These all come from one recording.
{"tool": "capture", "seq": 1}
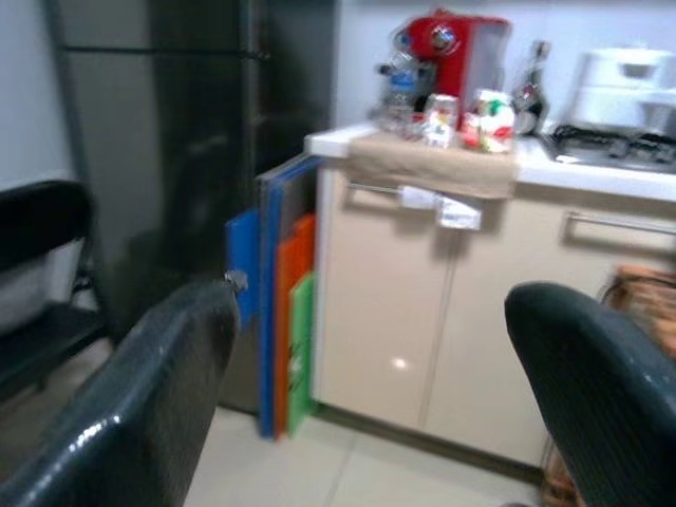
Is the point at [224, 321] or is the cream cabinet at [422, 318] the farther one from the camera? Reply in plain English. I'd go with the cream cabinet at [422, 318].
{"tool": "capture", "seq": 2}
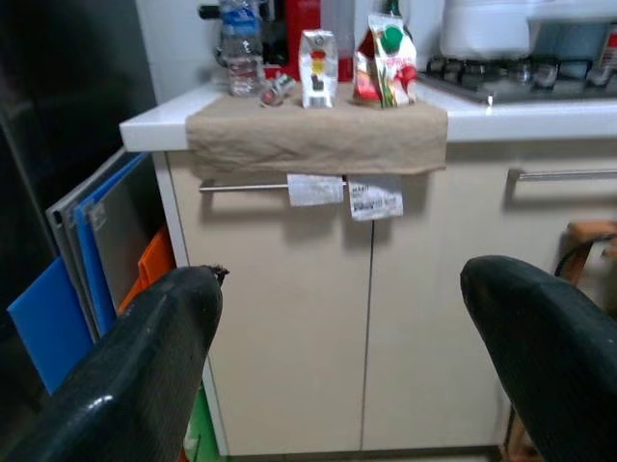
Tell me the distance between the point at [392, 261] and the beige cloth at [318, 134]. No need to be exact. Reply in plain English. Around 231 millimetres.
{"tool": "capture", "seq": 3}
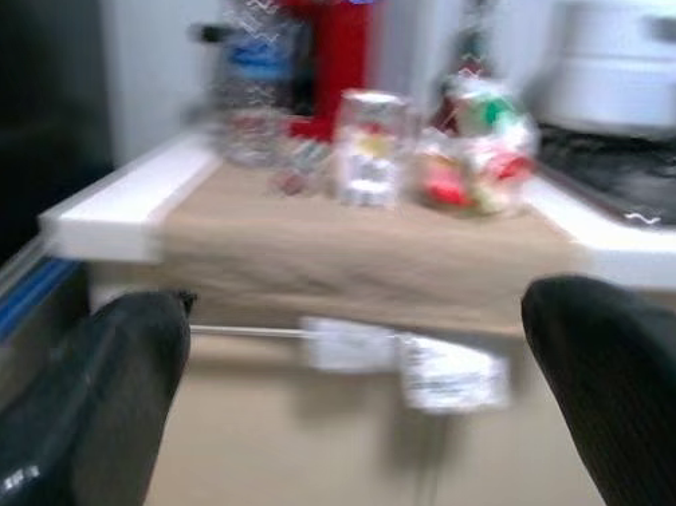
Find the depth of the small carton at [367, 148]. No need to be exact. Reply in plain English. I'd say 485 millimetres.
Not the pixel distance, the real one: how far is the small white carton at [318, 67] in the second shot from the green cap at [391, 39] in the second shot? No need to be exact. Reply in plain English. Around 101 millimetres, point to point.
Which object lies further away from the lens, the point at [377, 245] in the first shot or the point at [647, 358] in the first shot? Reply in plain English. The point at [377, 245] in the first shot is further.
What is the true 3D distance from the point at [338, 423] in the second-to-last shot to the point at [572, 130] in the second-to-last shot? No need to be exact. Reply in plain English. Straight line: 646 millimetres.
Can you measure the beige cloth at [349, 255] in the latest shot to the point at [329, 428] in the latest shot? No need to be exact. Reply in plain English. It's about 189 millimetres.
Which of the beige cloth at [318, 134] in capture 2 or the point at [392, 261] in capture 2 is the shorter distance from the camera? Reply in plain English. The beige cloth at [318, 134] in capture 2 is closer.
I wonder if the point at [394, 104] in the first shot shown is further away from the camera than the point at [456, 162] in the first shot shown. yes
